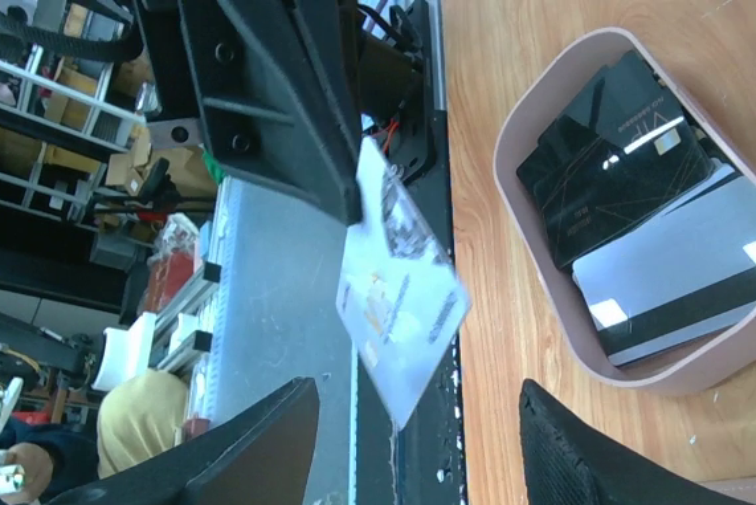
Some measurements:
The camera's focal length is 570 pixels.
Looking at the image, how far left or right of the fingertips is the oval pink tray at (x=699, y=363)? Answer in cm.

10.6 cm to the right, more or less.

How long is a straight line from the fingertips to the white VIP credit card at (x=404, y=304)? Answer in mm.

24 mm, roughly.

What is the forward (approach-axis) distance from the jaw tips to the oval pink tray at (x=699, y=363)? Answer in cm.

Close to 4.4 cm.

